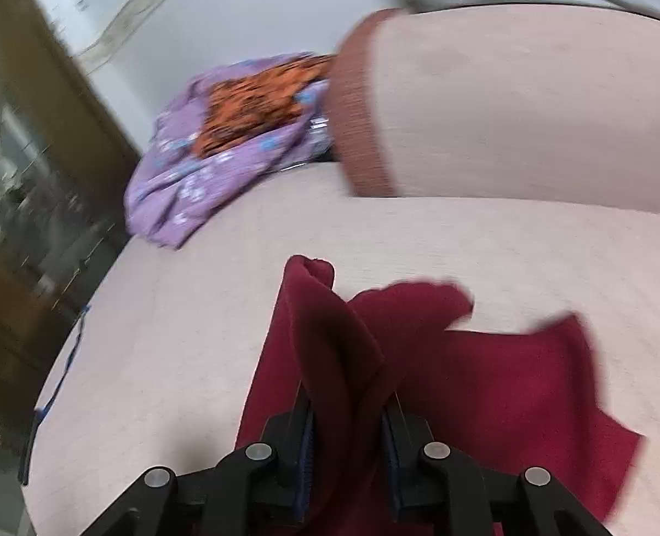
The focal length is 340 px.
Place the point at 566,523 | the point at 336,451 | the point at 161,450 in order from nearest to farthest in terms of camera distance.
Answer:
the point at 566,523, the point at 336,451, the point at 161,450

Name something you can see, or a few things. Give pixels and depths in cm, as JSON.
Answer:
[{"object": "pale quilted bed", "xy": [172, 341], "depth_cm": 39.5}]

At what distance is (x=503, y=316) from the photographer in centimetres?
25.2

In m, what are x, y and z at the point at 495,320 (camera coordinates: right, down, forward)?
(0.137, 0.042, 0.253)

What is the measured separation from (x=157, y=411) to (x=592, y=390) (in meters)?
0.420

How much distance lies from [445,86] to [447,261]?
0.668ft

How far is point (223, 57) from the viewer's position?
2.302 feet

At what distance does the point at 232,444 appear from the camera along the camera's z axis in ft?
0.865

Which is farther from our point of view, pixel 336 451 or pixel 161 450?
pixel 161 450

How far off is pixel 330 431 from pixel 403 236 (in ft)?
0.982

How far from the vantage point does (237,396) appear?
29.9 cm

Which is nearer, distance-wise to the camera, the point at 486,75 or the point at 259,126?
the point at 486,75

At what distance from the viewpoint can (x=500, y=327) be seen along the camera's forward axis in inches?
9.74

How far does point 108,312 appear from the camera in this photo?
527 millimetres

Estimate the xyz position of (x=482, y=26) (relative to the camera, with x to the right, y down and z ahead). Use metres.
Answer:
(0.177, -0.295, 0.295)

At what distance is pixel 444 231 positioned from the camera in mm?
347

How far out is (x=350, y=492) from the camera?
89mm

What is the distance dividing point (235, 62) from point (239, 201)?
44.6 centimetres
